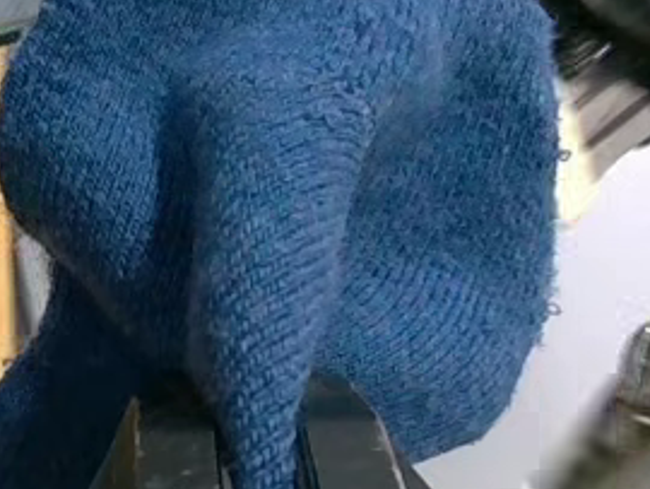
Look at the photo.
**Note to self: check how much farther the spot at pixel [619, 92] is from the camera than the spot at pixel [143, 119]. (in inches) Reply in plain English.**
Around 2.1 inches deeper.

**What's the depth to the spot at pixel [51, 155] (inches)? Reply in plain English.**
3.9 inches or so.

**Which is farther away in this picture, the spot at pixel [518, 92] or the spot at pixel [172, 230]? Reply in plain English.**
The spot at pixel [518, 92] is further.

